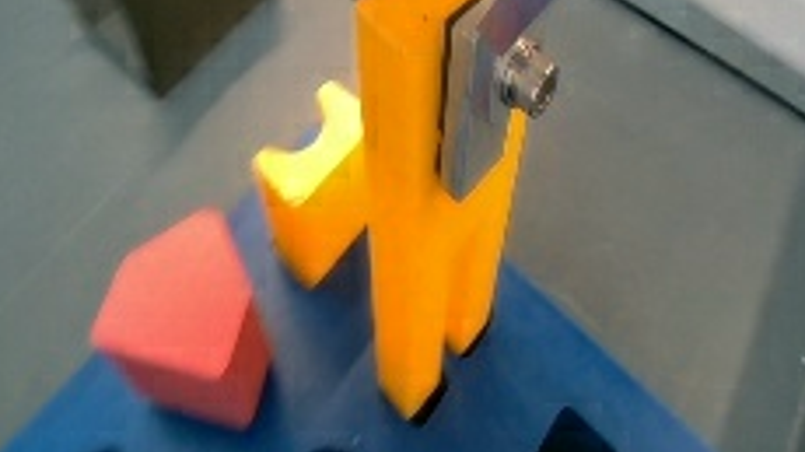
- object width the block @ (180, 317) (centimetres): 5.8
